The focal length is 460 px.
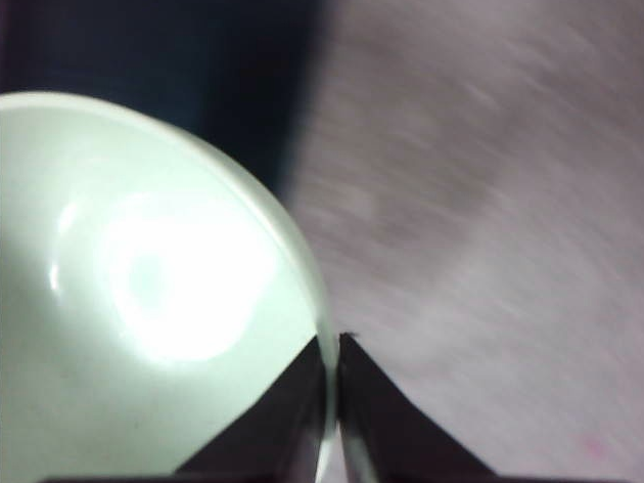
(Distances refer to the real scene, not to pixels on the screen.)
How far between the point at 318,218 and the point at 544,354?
12.4 centimetres

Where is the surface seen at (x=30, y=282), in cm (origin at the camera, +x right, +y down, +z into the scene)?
(-9.4, 1.3, 15.2)

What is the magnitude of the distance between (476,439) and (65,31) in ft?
0.925

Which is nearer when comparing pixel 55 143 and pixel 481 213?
pixel 55 143

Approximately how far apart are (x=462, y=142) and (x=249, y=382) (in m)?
0.139

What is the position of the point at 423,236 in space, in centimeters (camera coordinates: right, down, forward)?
(4.8, -0.2, 21.7)

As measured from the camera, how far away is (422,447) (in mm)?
73

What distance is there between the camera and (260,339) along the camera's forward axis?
0.139 m

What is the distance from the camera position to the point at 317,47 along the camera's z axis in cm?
21.0

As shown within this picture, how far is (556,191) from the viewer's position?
0.203m

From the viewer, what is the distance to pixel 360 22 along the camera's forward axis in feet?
0.676

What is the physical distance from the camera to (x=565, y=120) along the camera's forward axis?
197 mm

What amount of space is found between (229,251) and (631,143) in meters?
0.174

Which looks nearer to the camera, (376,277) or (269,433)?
(269,433)

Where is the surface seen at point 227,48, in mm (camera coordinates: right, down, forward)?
(-44, -90, 216)

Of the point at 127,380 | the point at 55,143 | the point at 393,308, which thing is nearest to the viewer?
the point at 55,143

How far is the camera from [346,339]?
0.123m

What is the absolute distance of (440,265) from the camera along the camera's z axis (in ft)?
0.715

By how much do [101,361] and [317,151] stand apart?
12.6 centimetres

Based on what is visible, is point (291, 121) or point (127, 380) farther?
point (291, 121)

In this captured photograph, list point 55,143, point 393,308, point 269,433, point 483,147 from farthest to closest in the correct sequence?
point 393,308 → point 483,147 → point 55,143 → point 269,433

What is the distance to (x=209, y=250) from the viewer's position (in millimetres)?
139

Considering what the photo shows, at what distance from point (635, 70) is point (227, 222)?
17.9cm
